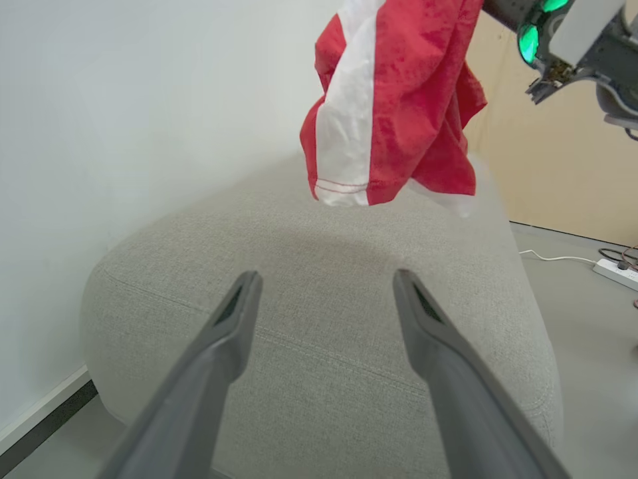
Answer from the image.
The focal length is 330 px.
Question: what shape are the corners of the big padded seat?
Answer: soft and rounded

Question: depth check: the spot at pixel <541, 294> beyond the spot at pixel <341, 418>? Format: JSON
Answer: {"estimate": true}

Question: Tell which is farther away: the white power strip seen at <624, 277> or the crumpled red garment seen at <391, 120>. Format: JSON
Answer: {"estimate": "white power strip"}

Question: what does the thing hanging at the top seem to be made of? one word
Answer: fabric

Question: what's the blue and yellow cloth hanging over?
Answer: the cloth is red and white, over a grey padded seat

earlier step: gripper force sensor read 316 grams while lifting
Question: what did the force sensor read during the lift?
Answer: 316 grams

